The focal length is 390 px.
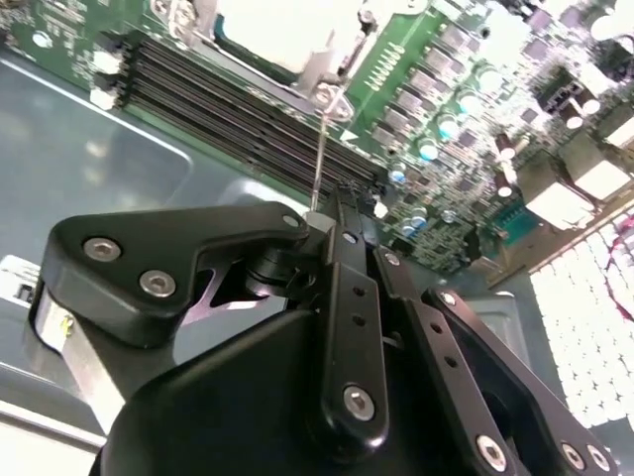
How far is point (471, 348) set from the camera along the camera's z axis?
0.340 feet

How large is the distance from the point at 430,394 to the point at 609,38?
0.16m

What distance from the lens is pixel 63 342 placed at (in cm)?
7.2

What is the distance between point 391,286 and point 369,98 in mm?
109

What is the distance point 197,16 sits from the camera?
16.7cm

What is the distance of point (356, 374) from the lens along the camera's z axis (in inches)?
2.65

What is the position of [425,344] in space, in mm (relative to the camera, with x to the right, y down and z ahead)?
(24, 23, 84)

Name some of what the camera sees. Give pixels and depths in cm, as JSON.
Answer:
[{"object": "thin metal cpu locking lever", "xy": [320, 149], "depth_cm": 20.6}]

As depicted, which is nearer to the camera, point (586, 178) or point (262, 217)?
point (262, 217)

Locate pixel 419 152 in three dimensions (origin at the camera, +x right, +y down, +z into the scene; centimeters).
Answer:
(5.1, -4.1, 19.1)

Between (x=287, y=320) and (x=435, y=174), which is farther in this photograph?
(x=435, y=174)

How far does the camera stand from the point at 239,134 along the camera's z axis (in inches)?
8.22

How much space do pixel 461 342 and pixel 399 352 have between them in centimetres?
2.6

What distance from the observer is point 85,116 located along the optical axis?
0.658 ft

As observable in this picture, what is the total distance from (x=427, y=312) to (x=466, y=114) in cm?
12.1

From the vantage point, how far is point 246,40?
169mm

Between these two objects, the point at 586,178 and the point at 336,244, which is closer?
the point at 336,244

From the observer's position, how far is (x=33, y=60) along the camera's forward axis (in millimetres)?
203
